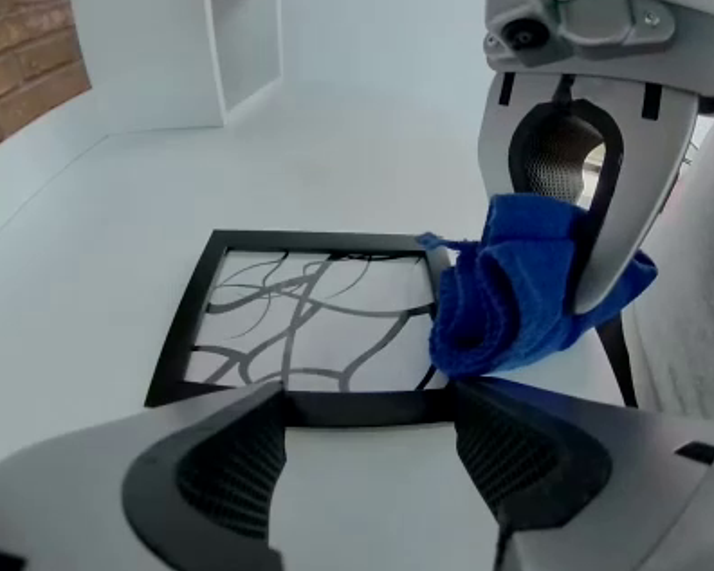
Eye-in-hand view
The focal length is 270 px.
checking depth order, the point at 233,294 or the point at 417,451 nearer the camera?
The point at 417,451.

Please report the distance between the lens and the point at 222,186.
8.9 inches.

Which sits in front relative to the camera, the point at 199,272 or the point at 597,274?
The point at 597,274.

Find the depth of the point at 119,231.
7.3 inches.

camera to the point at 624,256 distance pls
3.1 inches.

